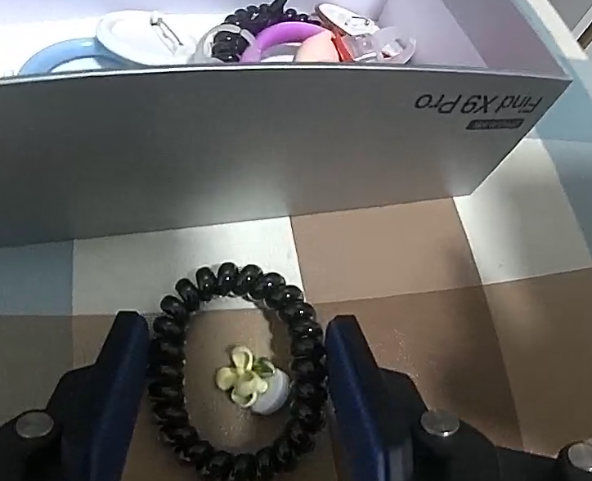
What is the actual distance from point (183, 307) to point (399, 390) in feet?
0.194

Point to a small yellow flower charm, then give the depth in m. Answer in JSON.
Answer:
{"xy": [253, 379], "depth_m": 0.122}

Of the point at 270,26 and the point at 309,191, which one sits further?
the point at 270,26

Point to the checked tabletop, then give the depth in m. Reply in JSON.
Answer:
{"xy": [522, 303], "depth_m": 0.162}

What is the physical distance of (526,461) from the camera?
0.077m

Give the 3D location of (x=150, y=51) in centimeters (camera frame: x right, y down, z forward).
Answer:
(-4.7, -6.1, 15.1)

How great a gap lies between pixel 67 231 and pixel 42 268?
12mm

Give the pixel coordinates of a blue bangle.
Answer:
(60, 58)

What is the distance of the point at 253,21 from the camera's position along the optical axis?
15.6cm

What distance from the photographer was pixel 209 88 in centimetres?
9.1

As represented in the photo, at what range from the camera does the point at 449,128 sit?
129mm

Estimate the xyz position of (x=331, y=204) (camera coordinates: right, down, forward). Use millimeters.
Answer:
(11, -11, 150)

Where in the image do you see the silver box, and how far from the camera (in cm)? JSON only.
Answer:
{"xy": [203, 156], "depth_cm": 11.0}

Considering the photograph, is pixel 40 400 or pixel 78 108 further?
pixel 40 400

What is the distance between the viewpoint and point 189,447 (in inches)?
4.37

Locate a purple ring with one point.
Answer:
[282, 35]

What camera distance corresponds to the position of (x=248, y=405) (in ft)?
0.389

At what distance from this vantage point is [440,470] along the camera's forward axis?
0.235ft

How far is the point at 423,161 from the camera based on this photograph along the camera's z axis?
142 mm

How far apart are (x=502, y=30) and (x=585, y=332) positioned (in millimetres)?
111

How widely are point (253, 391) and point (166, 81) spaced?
0.247 feet
